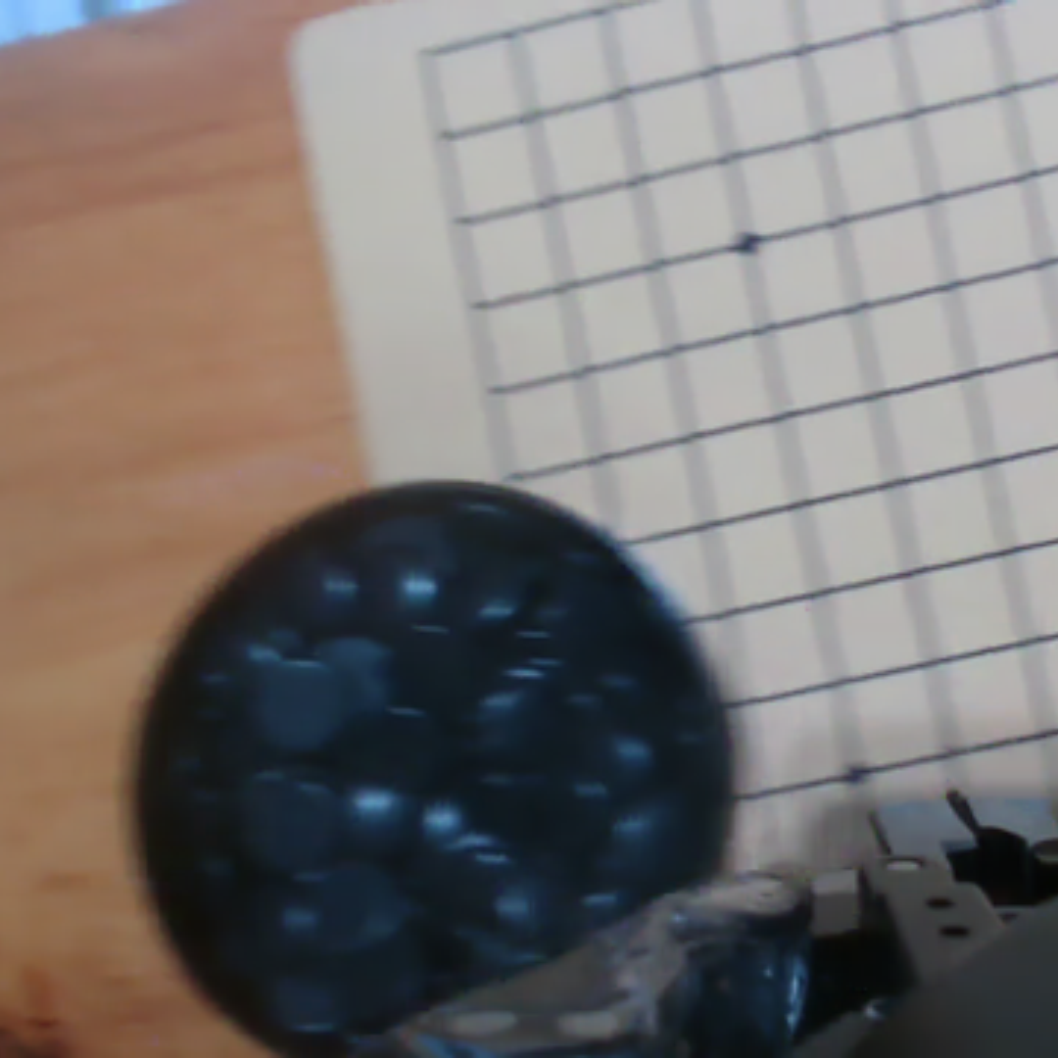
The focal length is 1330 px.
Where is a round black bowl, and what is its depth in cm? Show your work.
Position in the image: (433, 753)
Opposite edges: (146, 865), (678, 623)
Span in pixels = √((678 - 146)² + (865 - 623)²) = 584 px
Physical span ≈ 12.8 cm
Distance from the camera = focal length × physical span / span in pixels = 1330 × 12.8 / 584 = 29.2 cm
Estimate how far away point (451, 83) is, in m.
0.344
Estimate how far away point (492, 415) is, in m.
0.338
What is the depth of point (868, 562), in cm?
32.9
